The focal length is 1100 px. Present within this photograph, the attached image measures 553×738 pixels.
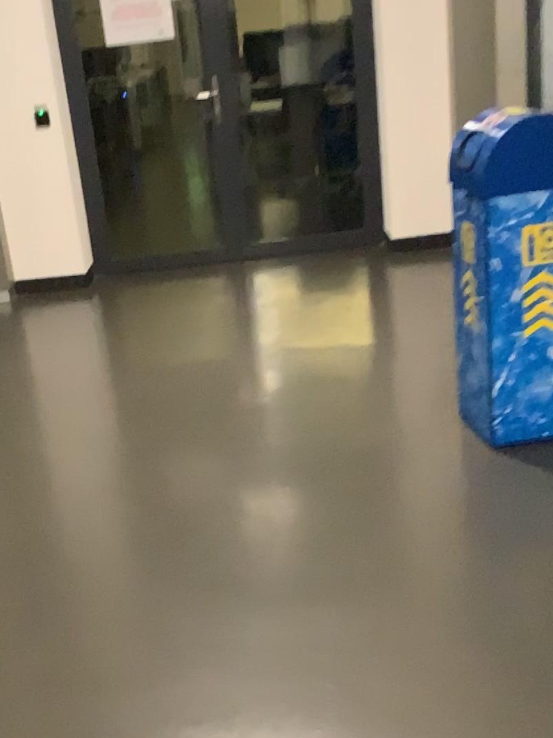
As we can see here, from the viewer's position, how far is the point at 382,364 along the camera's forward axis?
4.64m

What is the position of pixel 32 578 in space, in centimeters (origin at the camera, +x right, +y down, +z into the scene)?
(-70, 61, 314)

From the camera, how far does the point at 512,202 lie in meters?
3.50

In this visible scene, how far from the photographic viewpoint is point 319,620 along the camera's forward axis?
9.10 feet

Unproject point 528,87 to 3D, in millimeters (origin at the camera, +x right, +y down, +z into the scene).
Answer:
(1070, -1193, 4825)

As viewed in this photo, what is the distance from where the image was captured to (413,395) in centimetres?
427

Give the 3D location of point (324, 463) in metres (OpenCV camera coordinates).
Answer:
(0.16, 0.32, 3.73)

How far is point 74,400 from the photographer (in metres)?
4.61

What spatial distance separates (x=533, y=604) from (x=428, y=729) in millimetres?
567

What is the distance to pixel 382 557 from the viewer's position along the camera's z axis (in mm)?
3060

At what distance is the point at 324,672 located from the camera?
255 cm

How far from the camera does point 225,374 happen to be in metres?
4.74

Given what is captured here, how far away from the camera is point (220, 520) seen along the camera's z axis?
3379 millimetres
